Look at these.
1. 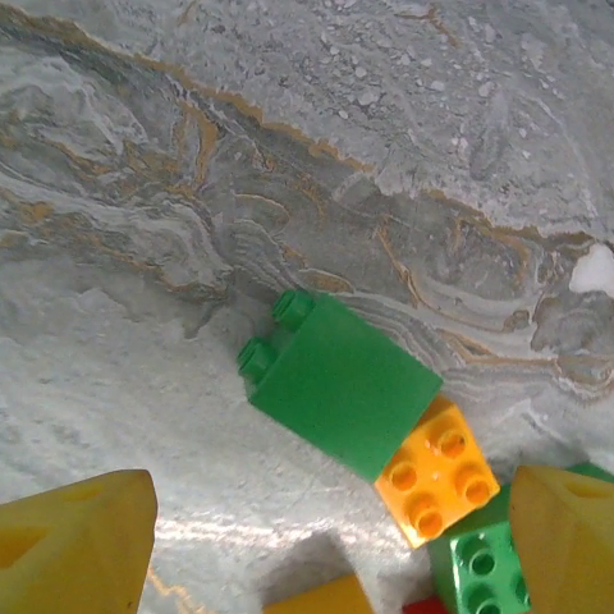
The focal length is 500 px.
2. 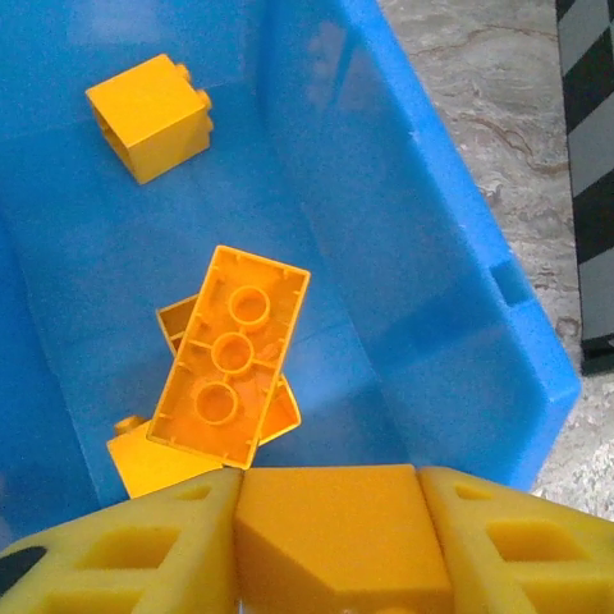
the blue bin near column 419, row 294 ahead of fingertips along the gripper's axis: 7.9 cm
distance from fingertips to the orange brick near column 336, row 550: 2.1 cm
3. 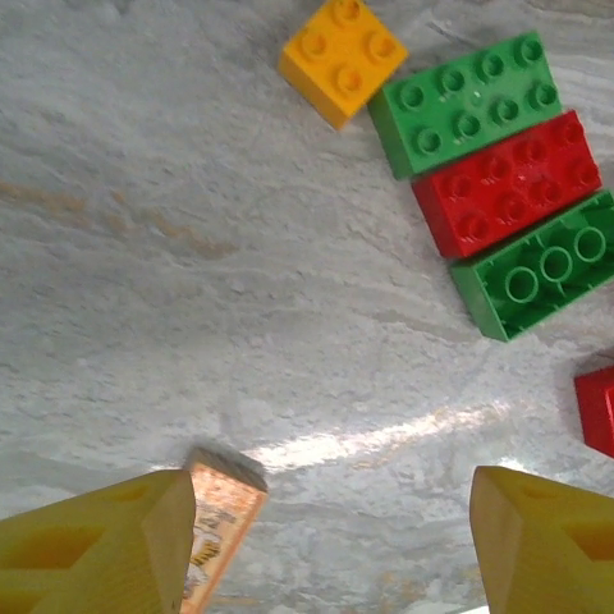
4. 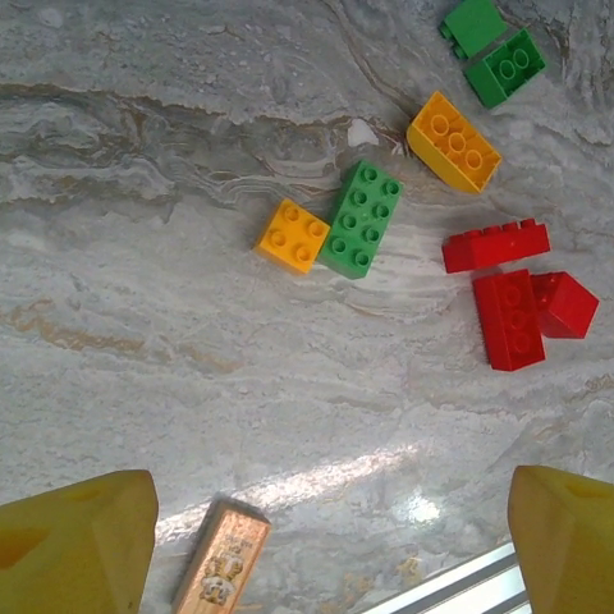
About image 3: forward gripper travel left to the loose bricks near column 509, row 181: 11.7 cm
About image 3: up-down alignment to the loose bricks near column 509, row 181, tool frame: 3.4 cm up
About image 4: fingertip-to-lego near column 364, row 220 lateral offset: 2.0 cm to the right
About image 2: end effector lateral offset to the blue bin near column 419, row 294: 2.9 cm to the right
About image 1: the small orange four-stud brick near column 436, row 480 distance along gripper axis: 3.8 cm
